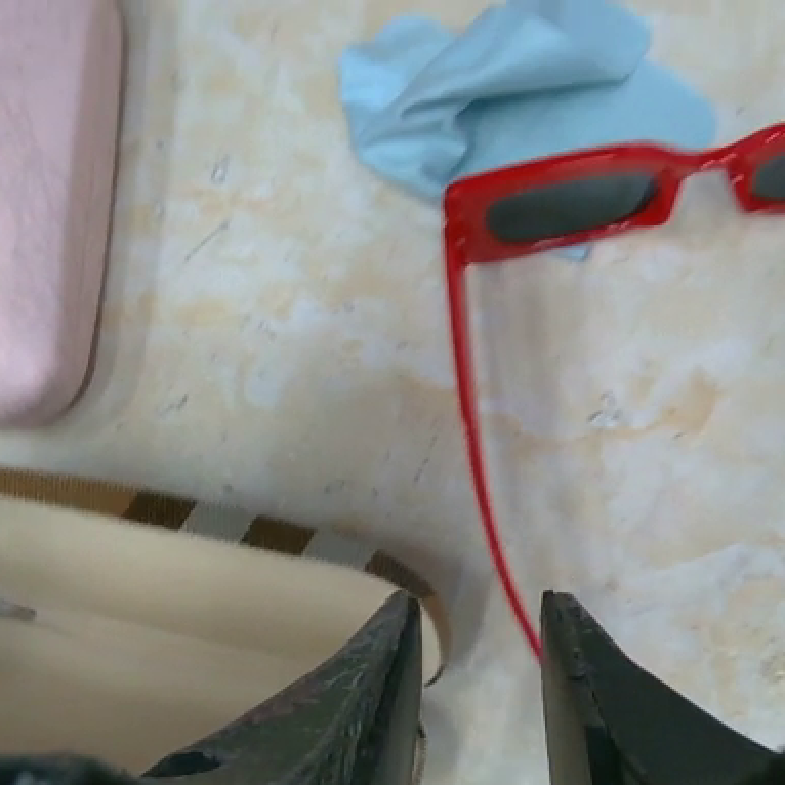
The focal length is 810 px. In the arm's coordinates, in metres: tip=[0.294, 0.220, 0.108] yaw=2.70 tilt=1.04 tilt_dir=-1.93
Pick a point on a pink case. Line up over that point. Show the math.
Pink case: pixel (3, 117)
Going straight down, the gripper lands at: (528, 617)
Error right in the image ≈ -0.156 m
Error up in the image ≈ 0.148 m
Image right, in the arm's axes = (cos(yaw), sin(yaw)) = (cos(2.70), sin(2.70)) = (-0.904, 0.427)
Image up, in the arm's axes = (-sin(yaw), cos(yaw)) = (-0.427, -0.904)
Move = error right × image right + error up × image up = -0.156 × (-0.904, 0.427) + 0.148 × (-0.427, -0.904) = (0.078, -0.200) m
New position = tip + move = (0.294, 0.220) + (0.078, -0.200) = (0.372, 0.020) m
Distance to move = √(0.078² + (-0.200)²) = 0.215 m
Lined up to begin with (within 0.02 m)? 0.215 ≥ 0.02, so no
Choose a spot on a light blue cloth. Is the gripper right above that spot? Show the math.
Light blue cloth: pixel (550, 76)
Going straight down, the gripper lands at: (528, 617)
Error right in the image ≈ 0.008 m
Error up in the image ≈ 0.161 m
Image right, in the arm's axes = (cos(yaw), sin(yaw)) = (cos(2.70), sin(2.70)) = (-0.904, 0.427)
Image up, in the arm's axes = (-sin(yaw), cos(yaw)) = (-0.427, -0.904)
Move = error right × image right + error up × image up = 0.008 × (-0.904, 0.427) + 0.161 × (-0.427, -0.904) = (-0.076, -0.142) m
New position = tip + move = (0.294, 0.220) + (-0.076, -0.142) = (0.218, 0.078) m
Distance to move = √((-0.076)² + (-0.142)²) = 0.161 m
Lined up (within 0.02 m)? 0.161 ≥ 0.02, so no
